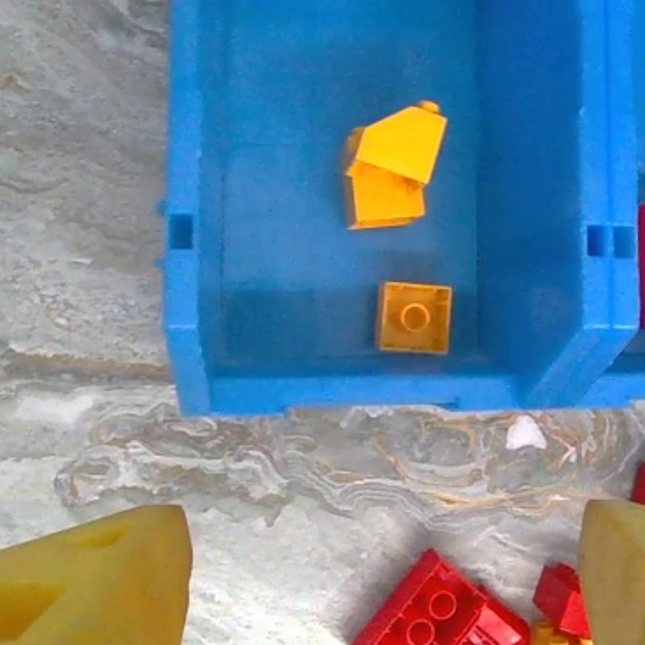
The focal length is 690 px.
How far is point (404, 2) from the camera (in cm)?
34.8
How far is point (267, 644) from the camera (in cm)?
32.5
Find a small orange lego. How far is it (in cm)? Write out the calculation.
Location: (412, 312)
Opposite edges: (377, 316), (449, 320)
Size in the image = sqrt((449 - 377)^2 + (320 - 316)^2) = 72 px
True size ≈ 3.4 cm
Depth = focal length * true size / size in the image = 690 * 3.4 / 72 = 32.6 cm
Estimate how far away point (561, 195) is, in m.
0.260
